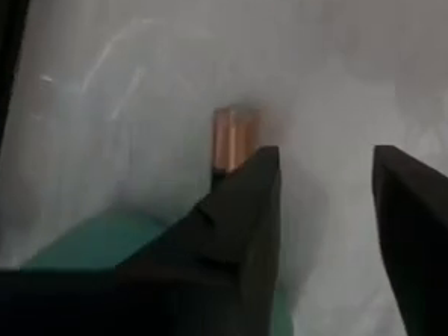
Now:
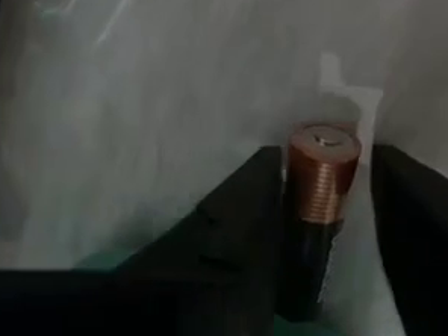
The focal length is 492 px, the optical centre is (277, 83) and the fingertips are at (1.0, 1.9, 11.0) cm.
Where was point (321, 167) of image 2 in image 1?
[231, 131]
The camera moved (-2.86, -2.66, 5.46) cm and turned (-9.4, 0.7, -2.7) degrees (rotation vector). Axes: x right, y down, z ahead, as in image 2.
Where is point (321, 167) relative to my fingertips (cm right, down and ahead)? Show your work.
In image 1: (231, 131)
Lens distortion: small
With the camera's turn undone = (231, 131) rotated by (9.4, -0.7, 2.7) degrees = (225, 48)
Shift in y = 48 - 167 = -119 px
Pixels from centre = 48 - 83 = -35 px
Depth = (focal length · move down - pixels from centre · move ahead) / shift = (492 · (-2.66) - (-35) · 5.46) / (-119) = (-1308.72 - (-191.1)) / (-119) = -1117.62 / (-119) = 9.4 cm
Right of the camera = (x - centre x) · depth / focal length = (321 - 277) · 9.4 / 492 = 0.8 cm
Down from the camera = (y - centre y) · depth / focal length = (167 - 83) · 9.4 / 492 = 1.6 cm
From the fingertips = (right, down, depth) - fingertips = (0.8, 1.6, 9.4) - (1.0, 1.9, 11.0) = (-0.2, -0.3, -1.6) cm
Between the fingers? yes
